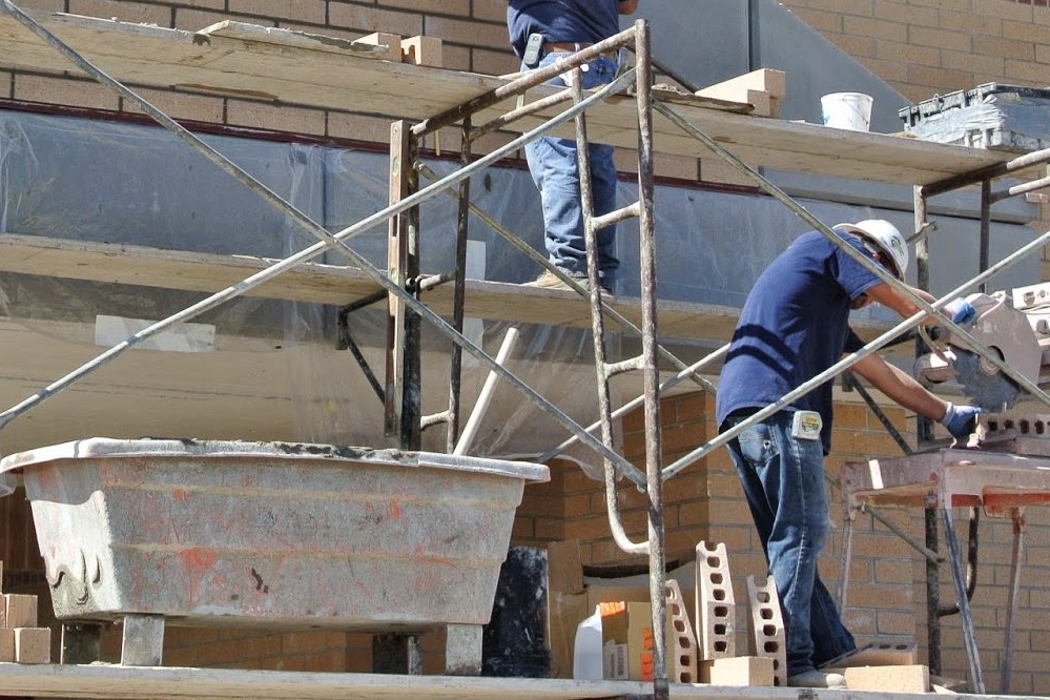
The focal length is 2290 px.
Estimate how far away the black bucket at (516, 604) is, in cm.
654.3
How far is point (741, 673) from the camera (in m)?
6.578
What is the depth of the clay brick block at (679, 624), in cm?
675.0
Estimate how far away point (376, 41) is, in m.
7.336
